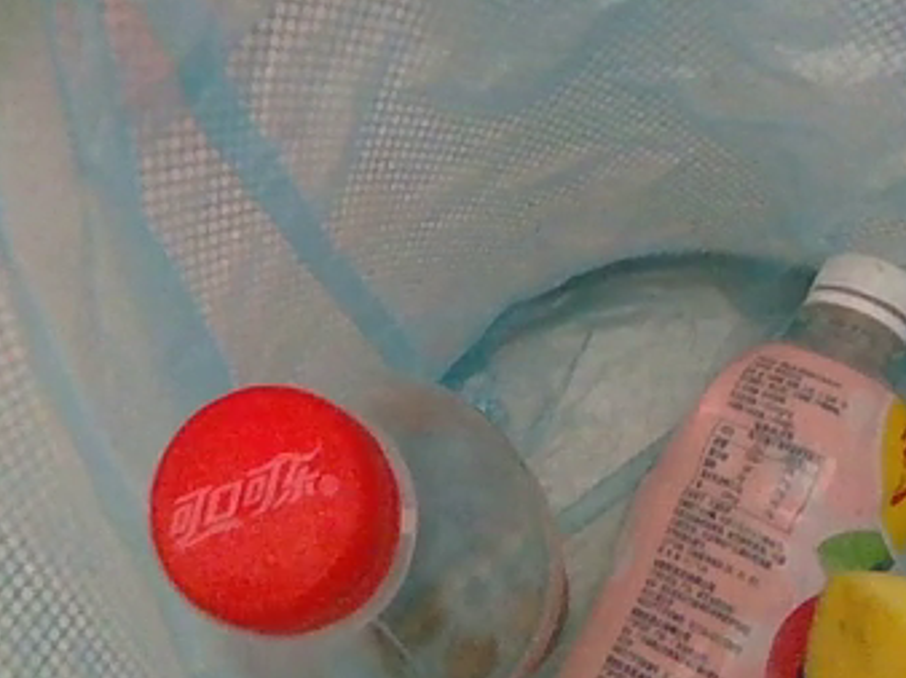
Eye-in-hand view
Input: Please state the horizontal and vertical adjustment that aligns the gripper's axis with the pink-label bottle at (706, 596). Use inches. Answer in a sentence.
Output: To center the pink-label bottle at (706, 596) on the tool axis, the gripper moves 3.7 inches to the right and 5.3 inches down.
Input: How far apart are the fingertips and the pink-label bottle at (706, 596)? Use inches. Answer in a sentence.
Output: The pink-label bottle at (706, 596) lies roughly 8.5 inches from the fingertips.
